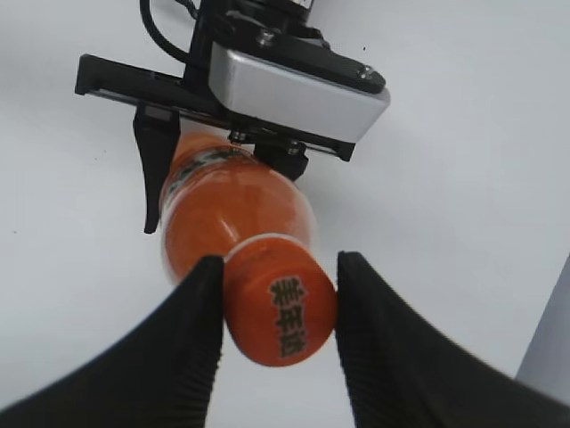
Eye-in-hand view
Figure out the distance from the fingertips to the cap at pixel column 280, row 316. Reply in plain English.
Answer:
The gap from the gripper tips to the cap at pixel column 280, row 316 is around 10 mm.
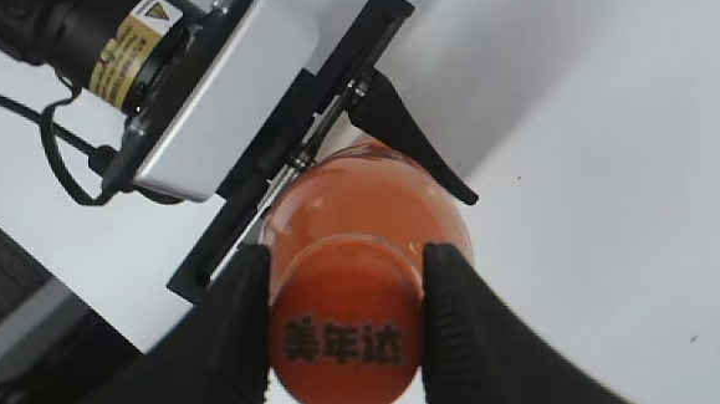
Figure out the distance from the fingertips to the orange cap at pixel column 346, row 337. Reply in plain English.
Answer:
The gap from the gripper tips to the orange cap at pixel column 346, row 337 is around 12 mm.
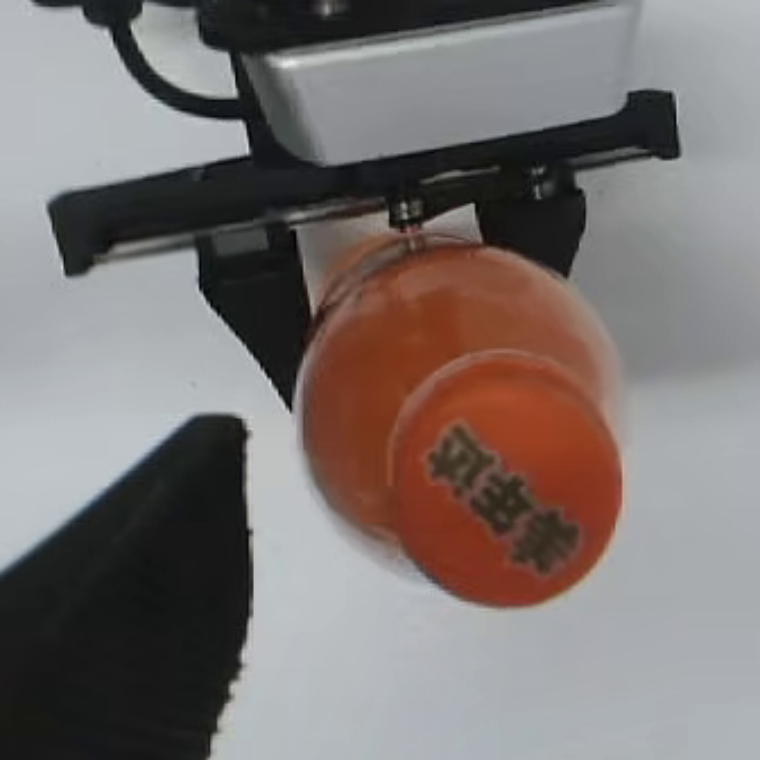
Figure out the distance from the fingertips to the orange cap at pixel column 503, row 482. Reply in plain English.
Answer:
The gap from the gripper tips to the orange cap at pixel column 503, row 482 is around 25 mm.
